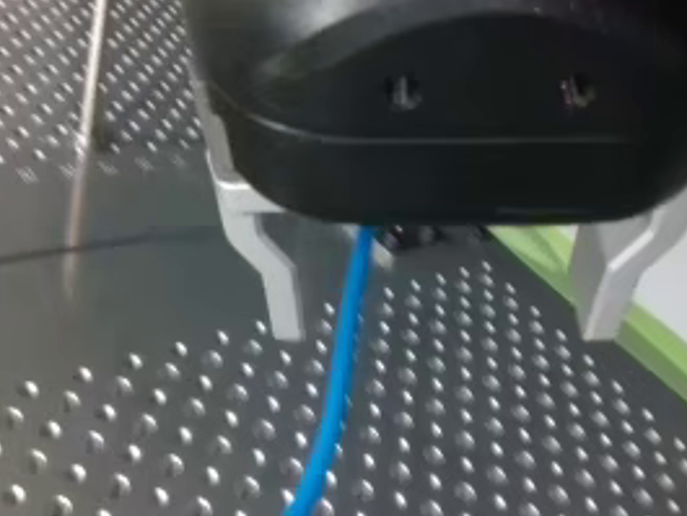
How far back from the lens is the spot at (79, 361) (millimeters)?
Roughly 305 millimeters.
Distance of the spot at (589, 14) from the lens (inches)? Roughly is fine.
Roughly 3 inches.
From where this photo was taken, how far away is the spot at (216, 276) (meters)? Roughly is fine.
Roughly 0.37 meters.
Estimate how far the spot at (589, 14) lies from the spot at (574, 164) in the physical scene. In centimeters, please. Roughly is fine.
Roughly 2 centimeters.
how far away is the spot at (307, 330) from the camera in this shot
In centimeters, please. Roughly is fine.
Roughly 36 centimeters.
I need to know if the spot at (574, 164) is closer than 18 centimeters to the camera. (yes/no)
Yes.
